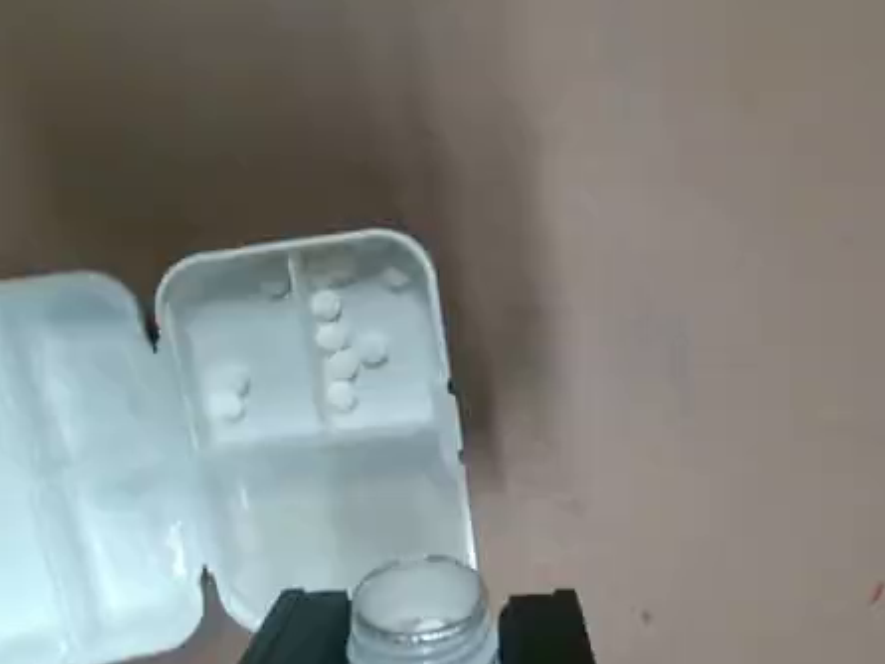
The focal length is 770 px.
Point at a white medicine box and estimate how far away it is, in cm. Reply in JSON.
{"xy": [58, 468], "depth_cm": 20.8}
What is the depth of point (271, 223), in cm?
21.2
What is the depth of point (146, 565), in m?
0.217
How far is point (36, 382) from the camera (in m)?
0.202
